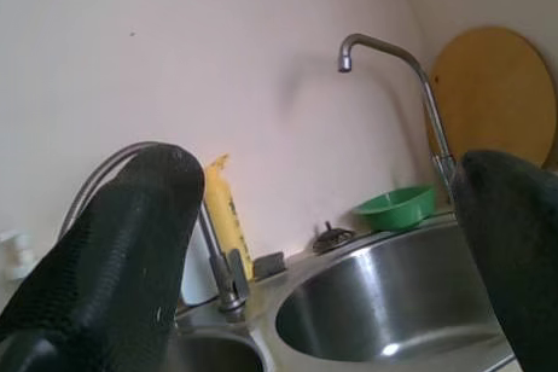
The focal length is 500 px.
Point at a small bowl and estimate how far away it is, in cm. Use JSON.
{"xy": [402, 209], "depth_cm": 79.9}
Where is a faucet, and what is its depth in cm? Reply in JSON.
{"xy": [445, 162], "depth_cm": 85.4}
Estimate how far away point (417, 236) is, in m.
0.780
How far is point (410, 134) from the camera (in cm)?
94.6
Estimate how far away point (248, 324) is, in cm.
62.1
